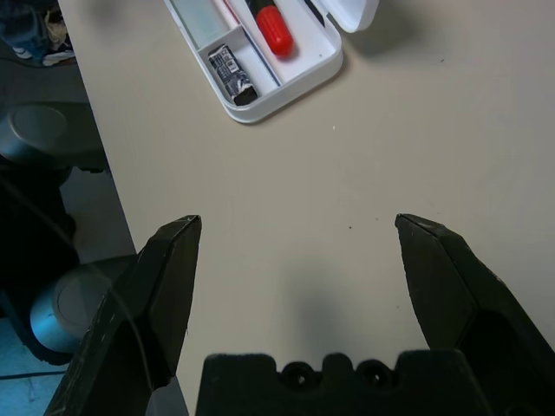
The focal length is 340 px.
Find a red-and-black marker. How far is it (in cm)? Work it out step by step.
Position in the image: (269, 17)
Edges: (261, 31), (284, 20)
Span in pixels = sqrt((284 - 261)^2 + (31 - 20)^2) = 25 px
Physical span: about 1.7 cm
Depth = focal length * physical span / span in pixels = 340 * 1.7 / 25 = 23.1 cm
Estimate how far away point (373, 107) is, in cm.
21.1
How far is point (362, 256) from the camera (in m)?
0.190
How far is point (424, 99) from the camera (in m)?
0.205
